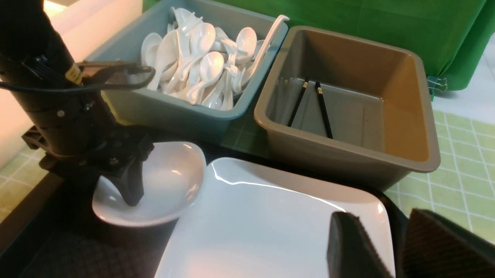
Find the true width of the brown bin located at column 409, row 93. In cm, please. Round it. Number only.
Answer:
23
